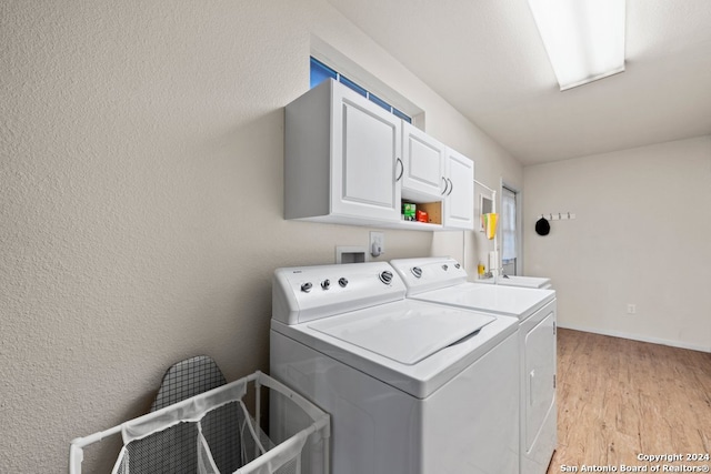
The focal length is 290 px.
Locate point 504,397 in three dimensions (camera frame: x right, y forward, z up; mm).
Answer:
(516, 999, -556)

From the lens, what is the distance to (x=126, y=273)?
87cm

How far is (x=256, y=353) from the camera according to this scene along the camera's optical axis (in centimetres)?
117

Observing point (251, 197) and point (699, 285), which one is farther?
point (699, 285)

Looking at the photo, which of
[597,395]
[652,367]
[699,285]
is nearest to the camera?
[597,395]

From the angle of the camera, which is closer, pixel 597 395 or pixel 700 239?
pixel 597 395

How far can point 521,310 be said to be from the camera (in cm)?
117

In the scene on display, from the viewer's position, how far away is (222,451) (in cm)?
97

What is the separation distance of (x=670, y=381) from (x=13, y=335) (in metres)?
4.20

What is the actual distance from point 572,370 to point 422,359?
3031 mm

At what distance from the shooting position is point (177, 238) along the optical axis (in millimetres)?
972

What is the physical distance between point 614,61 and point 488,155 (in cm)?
140

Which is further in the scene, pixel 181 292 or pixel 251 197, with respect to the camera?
pixel 251 197

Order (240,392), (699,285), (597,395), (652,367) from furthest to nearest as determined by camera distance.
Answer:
(699,285), (652,367), (597,395), (240,392)

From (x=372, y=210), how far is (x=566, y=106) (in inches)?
98.7

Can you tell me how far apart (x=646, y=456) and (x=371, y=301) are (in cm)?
191

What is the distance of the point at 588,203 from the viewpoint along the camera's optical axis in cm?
404

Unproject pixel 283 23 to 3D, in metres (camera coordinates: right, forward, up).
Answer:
(-0.32, 1.30, 0.96)

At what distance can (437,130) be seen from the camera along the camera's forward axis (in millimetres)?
2350

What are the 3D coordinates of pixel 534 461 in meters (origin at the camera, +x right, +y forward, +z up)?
(0.82, 1.32, -1.03)

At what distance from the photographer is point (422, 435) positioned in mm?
623

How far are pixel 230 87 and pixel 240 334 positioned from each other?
965mm

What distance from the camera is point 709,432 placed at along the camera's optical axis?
1.86 meters
